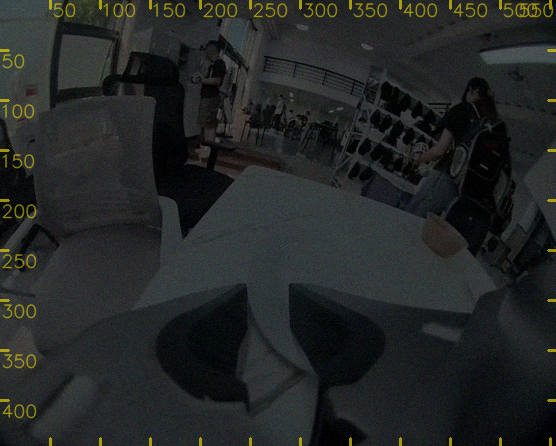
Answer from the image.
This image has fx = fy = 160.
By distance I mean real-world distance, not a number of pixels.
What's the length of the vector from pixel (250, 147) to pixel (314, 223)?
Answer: Approximately 3030mm
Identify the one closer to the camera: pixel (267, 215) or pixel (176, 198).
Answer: Pixel (267, 215)
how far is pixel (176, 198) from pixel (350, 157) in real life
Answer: Approximately 2371mm
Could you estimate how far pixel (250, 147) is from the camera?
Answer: Approximately 2805mm
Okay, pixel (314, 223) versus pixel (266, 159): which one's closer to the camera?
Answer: Pixel (314, 223)
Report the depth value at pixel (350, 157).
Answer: Approximately 2166mm
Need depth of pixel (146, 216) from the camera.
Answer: Approximately 445mm
